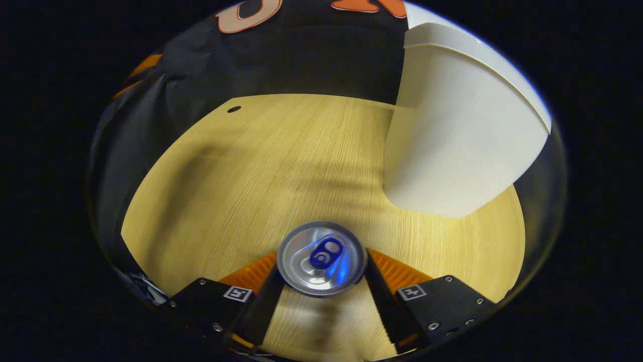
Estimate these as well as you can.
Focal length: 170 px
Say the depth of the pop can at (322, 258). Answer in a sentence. Its depth is about 10.6 cm.
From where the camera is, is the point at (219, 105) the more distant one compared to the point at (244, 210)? Yes.
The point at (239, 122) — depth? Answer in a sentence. The depth is 38.7 cm.
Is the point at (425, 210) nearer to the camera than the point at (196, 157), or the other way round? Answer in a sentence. The closer one is the point at (425, 210).
